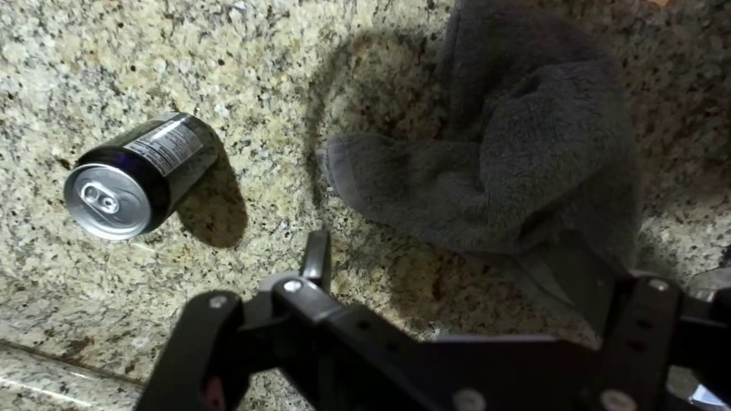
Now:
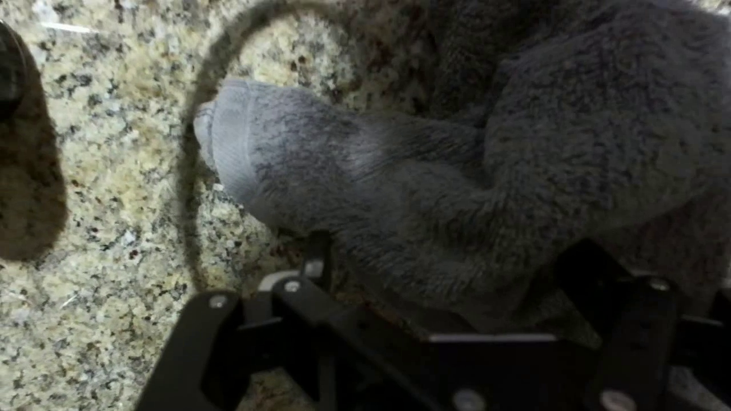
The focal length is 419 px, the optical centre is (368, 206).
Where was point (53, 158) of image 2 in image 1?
[236, 188]
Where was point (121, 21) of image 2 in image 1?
[262, 107]
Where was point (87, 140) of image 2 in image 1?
[252, 175]
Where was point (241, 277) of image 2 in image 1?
[350, 238]
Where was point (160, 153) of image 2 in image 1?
[293, 175]
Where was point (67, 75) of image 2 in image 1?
[237, 142]
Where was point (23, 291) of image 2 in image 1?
[229, 263]
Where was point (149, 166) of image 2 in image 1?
[289, 183]
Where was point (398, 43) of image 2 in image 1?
[424, 87]
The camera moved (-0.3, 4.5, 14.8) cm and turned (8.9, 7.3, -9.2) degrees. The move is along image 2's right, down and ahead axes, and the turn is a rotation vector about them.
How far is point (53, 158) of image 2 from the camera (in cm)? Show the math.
In image 1: (236, 188)
Lens distortion: small
Corrected for the turn = (236, 188) rotated by (-8.9, -7.3, 9.2) degrees = (174, 227)
Parallax in x = 174 - 53 = 121 px
Pixels from centre = 174 - 368 = -194 px
Depth = (focal length * move right - pixels from centre * move ahead) / parallax = (419 * (-0.3) - (-194) * 14.8) / 121 = (-125.7 - (-2871.2)) / 121 = 2745.5 / 121 = 22.7 cm
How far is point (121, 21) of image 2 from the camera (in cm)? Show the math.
In image 1: (262, 107)
Lens distortion: small
Corrected for the turn = (262, 107) rotated by (-8.9, -7.3, 9.2) degrees = (219, 151)
Parallax in y = 151 - 21 = 130 px
Pixels from centre = 151 - 206 = -55 px
Depth = (focal length * move down - pixels from centre * move ahead) / parallax = (419 * 4.5 - (-55) * 14.8) / 130 = (1885.5 - (-814)) / 130 = 2699.5 / 130 = 20.8 cm
